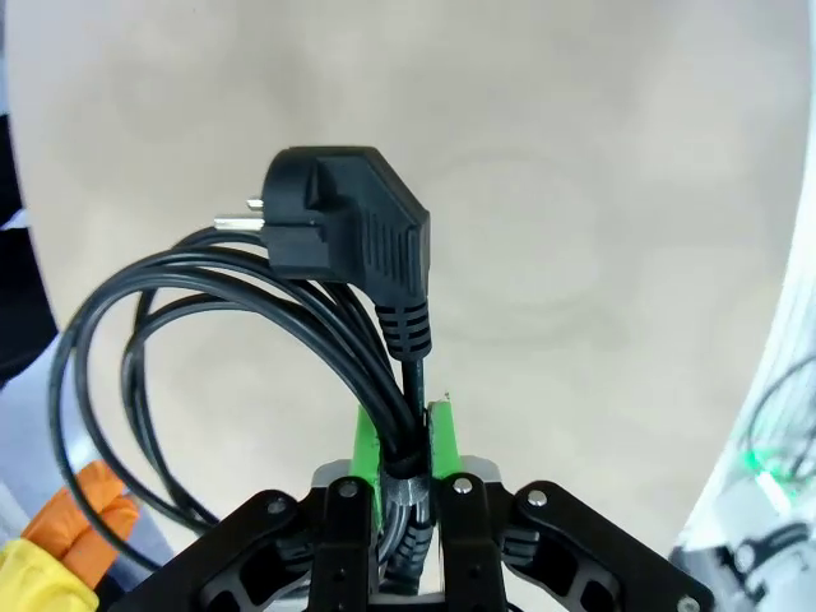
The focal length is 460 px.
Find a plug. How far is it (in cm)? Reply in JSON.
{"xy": [338, 219], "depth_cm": 10.3}
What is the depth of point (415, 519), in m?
0.136
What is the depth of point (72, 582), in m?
0.938
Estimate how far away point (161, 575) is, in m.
0.073
